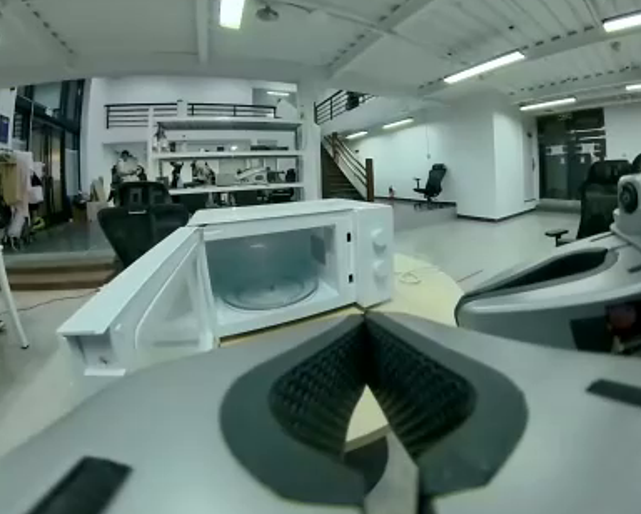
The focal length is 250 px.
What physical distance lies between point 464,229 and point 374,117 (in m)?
3.08

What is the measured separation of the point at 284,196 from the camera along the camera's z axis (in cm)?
397.8

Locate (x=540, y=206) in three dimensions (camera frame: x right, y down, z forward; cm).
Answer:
(526.3, -95.0, 465.3)

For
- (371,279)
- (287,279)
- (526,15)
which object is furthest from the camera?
(526,15)

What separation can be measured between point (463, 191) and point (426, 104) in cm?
211.4

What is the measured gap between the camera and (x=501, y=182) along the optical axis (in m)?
4.26

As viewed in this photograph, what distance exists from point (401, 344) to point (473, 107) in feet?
19.20

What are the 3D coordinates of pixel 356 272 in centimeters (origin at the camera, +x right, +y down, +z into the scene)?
(8.7, 4.0, 62.7)

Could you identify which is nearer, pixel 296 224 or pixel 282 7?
pixel 296 224

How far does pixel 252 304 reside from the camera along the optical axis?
613 mm

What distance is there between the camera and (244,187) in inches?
125.40

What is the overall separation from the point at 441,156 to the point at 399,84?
187.9 cm

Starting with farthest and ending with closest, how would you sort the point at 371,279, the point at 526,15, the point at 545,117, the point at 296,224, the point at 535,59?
the point at 545,117 → the point at 535,59 → the point at 526,15 → the point at 371,279 → the point at 296,224

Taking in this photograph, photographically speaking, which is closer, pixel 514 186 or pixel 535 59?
pixel 535 59

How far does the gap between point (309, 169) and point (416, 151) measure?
3.00 metres

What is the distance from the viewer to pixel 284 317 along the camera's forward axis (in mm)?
596

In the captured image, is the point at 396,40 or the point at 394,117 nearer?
the point at 396,40

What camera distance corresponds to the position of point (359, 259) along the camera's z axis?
0.61m

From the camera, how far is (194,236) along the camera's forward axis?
424 millimetres

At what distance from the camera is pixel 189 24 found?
6.457ft

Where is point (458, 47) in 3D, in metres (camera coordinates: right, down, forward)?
(1.922, -2.920, 2.420)

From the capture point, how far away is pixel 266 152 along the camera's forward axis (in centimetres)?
312.9

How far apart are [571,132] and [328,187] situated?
19.695 ft
